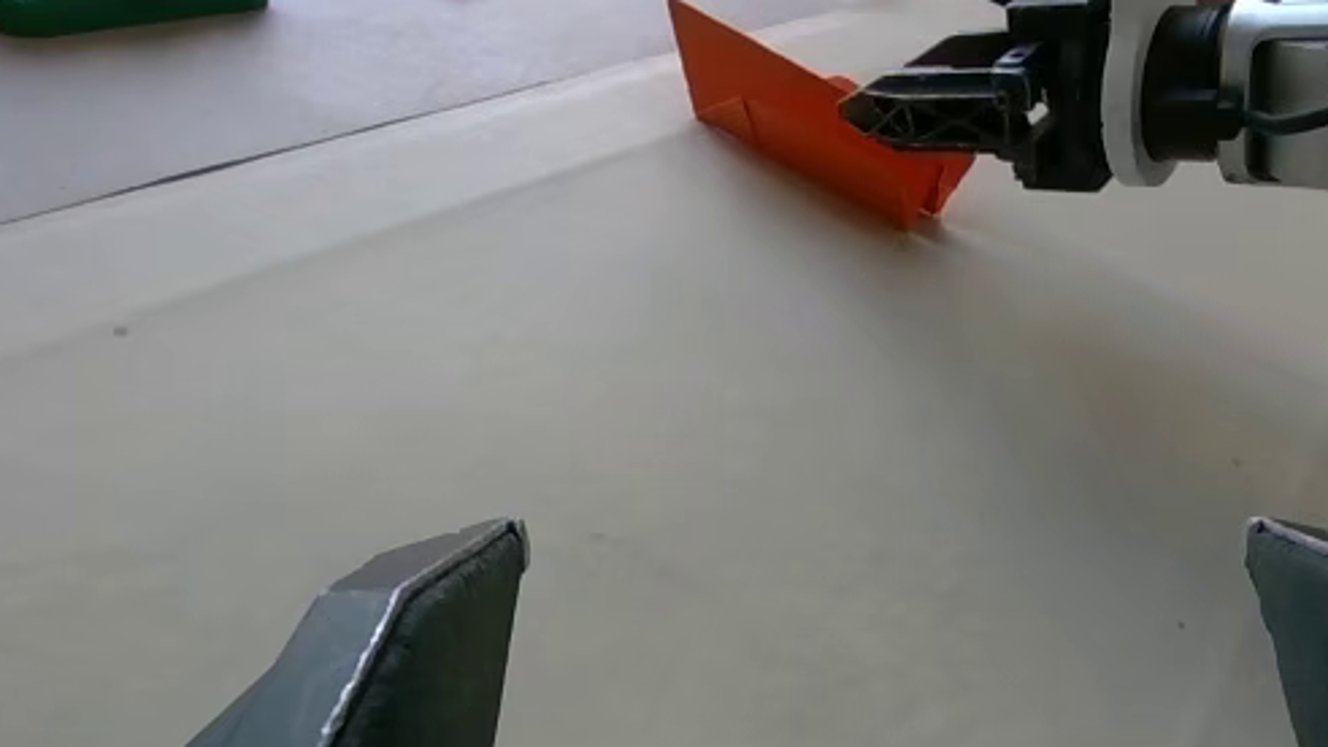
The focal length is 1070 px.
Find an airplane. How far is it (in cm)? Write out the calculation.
Position in the image: (807, 112)
Opposite edges: (677, 45), (951, 198)
Apparent size = √((951 - 677)² + (198 - 45)²) = 314 px
True size ≈ 12.6 cm
Depth = focal length · true size / apparent size = 1070 · 12.6 / 314 = 42.9 cm
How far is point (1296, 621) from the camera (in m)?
0.095
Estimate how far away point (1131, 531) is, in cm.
31.4
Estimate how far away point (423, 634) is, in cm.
7.5
